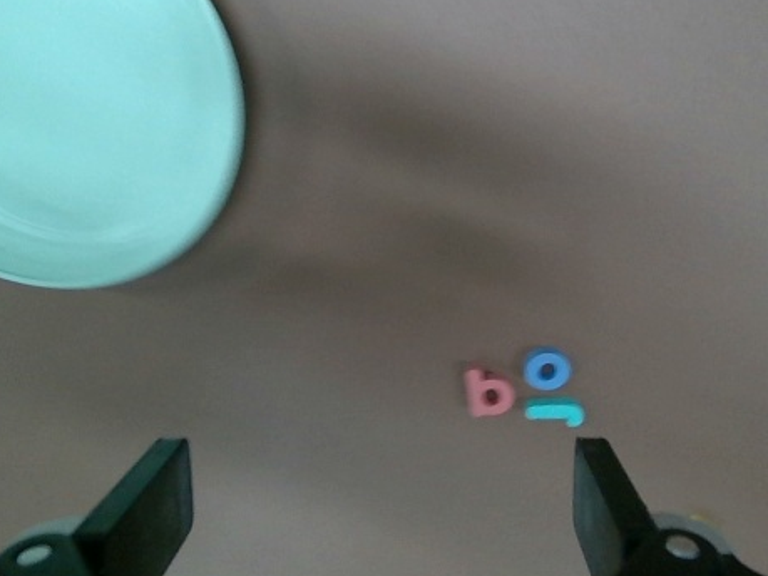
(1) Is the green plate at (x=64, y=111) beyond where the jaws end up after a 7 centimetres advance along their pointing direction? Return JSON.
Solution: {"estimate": true}
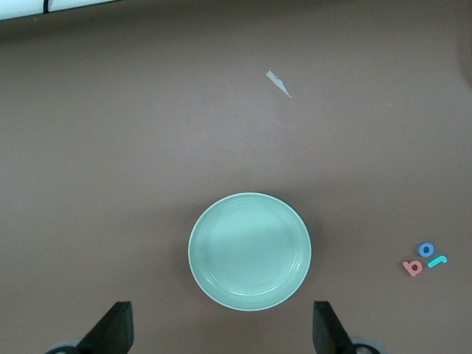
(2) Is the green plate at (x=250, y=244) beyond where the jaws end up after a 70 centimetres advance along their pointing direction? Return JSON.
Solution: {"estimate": false}
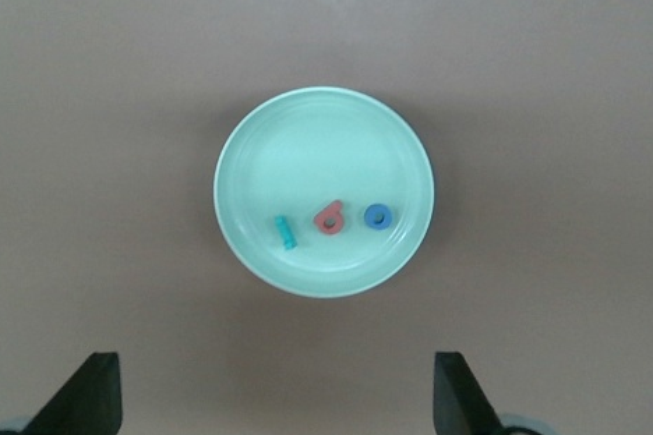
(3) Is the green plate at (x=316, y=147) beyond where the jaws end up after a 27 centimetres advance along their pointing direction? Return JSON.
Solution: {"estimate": true}
